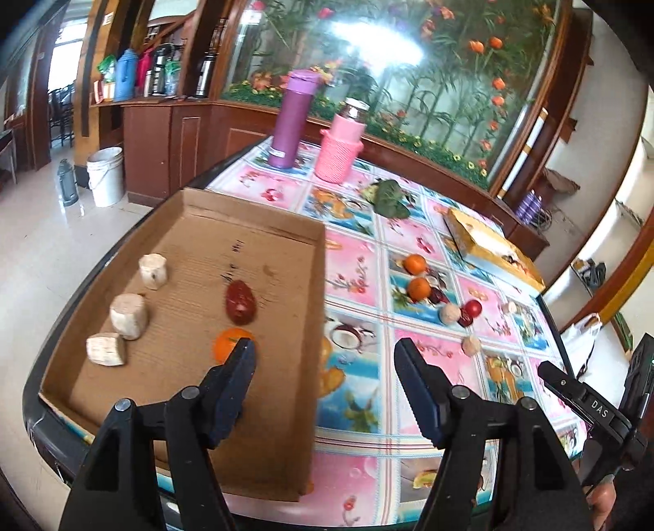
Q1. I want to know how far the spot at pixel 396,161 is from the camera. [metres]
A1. Approx. 1.252 meters.

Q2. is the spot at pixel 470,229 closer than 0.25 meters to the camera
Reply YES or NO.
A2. NO.

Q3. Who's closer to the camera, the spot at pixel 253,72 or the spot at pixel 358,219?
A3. The spot at pixel 358,219.

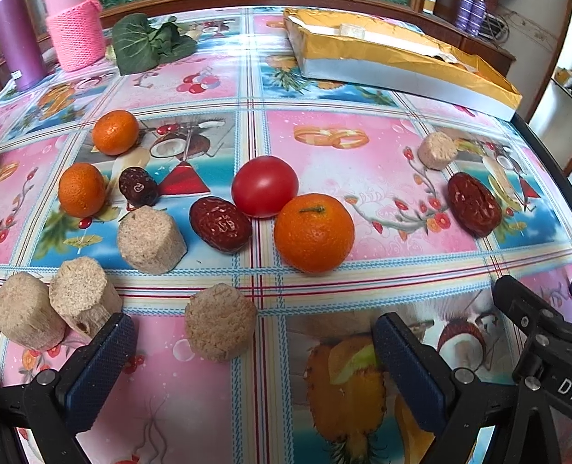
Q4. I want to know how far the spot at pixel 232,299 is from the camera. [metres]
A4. Approx. 0.102 meters.

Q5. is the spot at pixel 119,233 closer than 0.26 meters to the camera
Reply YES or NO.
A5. YES.

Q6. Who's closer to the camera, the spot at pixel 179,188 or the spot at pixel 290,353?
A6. The spot at pixel 290,353.

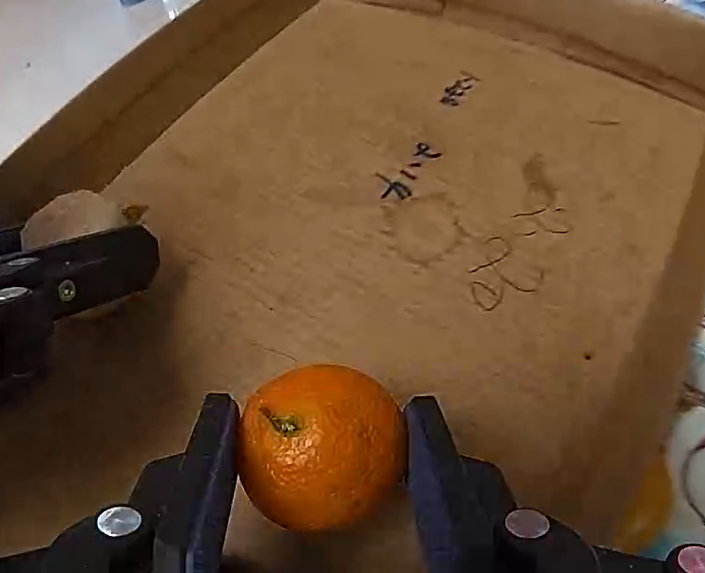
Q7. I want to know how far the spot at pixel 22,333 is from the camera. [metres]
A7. Approx. 0.086 meters.

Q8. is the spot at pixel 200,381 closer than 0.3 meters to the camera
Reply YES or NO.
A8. YES.

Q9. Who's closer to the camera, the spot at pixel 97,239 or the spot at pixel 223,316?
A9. The spot at pixel 97,239.

